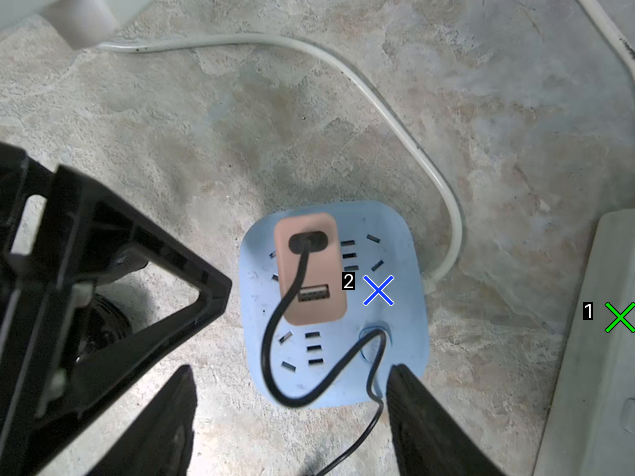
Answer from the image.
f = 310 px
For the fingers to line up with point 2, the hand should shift 4.8 centimetres to the right.
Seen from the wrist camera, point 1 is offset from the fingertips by 17.5 centimetres to the right.
